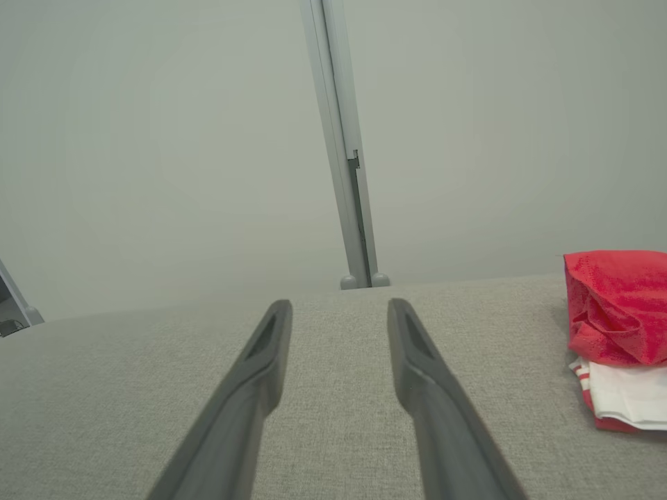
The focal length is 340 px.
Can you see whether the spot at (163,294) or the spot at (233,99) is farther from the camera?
The spot at (163,294)
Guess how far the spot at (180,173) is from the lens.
75.3 cm
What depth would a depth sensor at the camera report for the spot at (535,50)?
56.6 cm
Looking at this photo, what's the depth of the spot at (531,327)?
29.2 cm
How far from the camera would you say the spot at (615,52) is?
54.5 cm
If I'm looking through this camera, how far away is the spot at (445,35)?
58.3 cm
